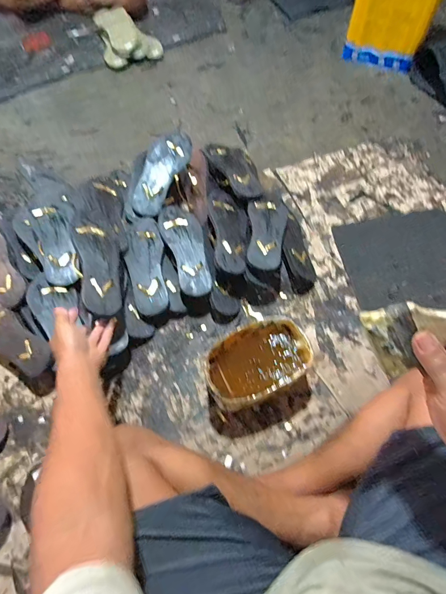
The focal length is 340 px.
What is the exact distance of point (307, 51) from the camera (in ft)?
4.031

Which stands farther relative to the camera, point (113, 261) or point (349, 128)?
point (349, 128)

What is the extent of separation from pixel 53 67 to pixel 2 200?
2.002ft

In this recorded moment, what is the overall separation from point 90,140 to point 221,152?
1.441 ft

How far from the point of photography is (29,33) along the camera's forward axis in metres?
1.293

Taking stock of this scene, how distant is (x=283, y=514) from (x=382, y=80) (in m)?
1.291

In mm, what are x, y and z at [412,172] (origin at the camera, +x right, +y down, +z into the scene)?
(504, -331, 913)

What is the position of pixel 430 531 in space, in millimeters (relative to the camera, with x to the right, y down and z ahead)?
(248, 281, 411)

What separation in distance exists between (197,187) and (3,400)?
630 millimetres

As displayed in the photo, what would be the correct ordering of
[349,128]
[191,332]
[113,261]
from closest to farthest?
[113,261]
[191,332]
[349,128]

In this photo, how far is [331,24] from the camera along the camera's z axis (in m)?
1.338

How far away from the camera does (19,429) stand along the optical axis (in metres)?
0.672

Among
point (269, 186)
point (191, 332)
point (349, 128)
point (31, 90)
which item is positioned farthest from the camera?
point (31, 90)

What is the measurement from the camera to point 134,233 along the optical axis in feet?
2.591

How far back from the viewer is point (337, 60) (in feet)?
3.960

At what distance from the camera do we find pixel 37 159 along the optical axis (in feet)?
3.305

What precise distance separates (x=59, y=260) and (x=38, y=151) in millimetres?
505

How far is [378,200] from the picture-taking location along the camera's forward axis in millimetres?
877

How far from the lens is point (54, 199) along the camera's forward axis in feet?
2.580

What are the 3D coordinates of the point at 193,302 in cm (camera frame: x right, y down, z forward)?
(-6.5, 1.2, 76.3)

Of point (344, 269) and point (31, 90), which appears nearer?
point (344, 269)

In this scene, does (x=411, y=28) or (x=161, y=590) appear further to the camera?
(x=411, y=28)

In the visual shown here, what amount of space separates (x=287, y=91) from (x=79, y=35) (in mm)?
847
